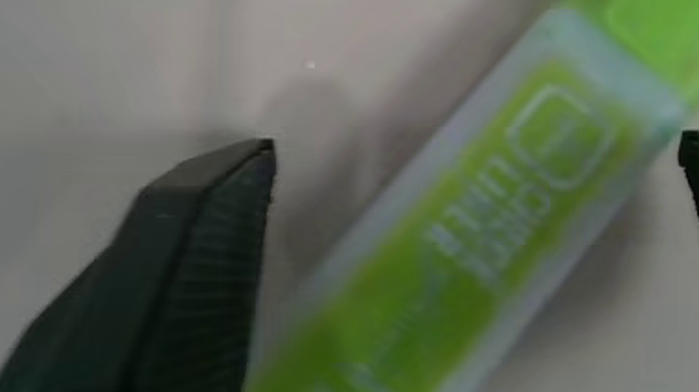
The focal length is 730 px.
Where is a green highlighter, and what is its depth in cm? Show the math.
Location: (515, 218)
Edges: (419, 155), (568, 272)
Apparent size = sqrt((568 - 419)^2 + (272 - 155)^2) = 189 px
Real size: about 2.5 cm
Distance = focal length * real size / apparent size = 730 * 2.5 / 189 = 9.7 cm
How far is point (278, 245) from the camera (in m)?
0.11
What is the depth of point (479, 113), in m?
0.10
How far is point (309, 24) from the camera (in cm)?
11.6
